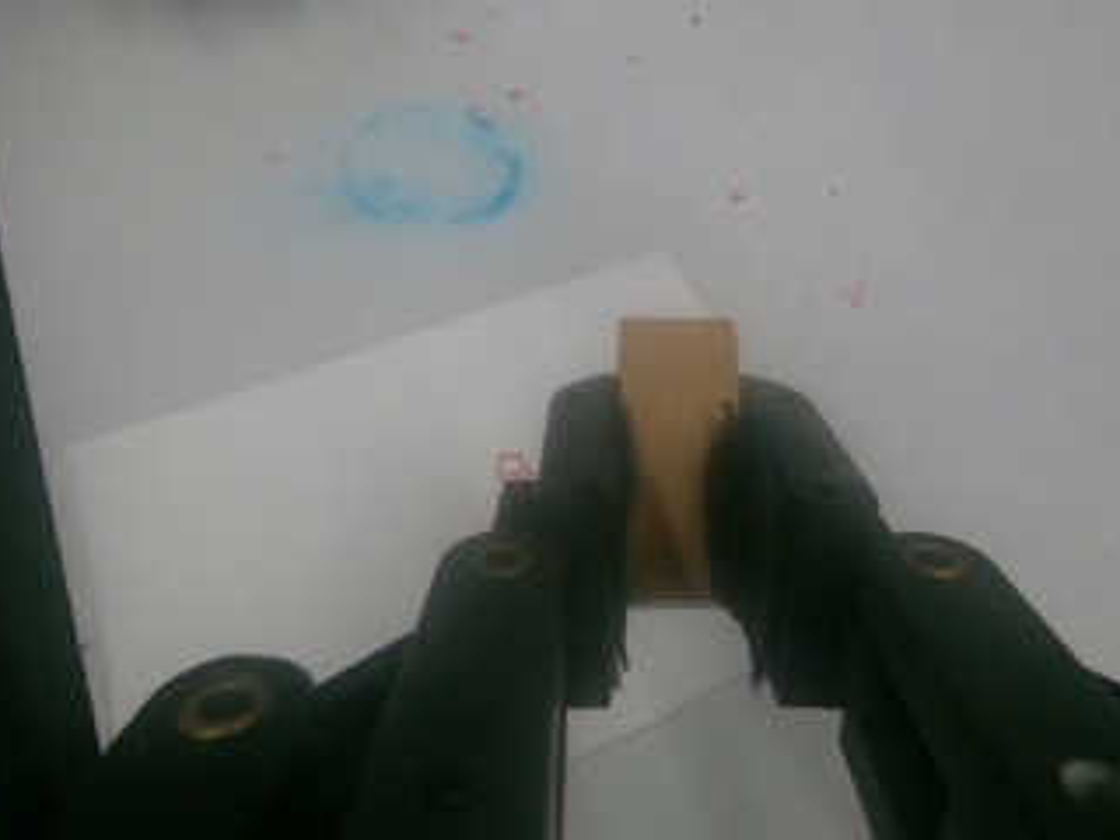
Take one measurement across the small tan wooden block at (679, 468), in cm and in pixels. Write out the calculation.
True span ~ 4.1 cm
Edges: (679, 320), (679, 603)
Span in the image = 603 - 320 = 283 px
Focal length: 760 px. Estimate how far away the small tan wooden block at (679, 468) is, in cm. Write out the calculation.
Distance from the camera = focal length * true span / span in the image = 760 * 4.1 / 283 = 11.0 cm
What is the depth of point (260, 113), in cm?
21.1
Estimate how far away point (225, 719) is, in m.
0.06
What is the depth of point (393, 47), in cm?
22.7
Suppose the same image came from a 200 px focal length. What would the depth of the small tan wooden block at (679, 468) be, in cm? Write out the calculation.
Distance from the camera = focal length * true span / span in the image = 200 * 4.1 / 283 = 2.9 cm
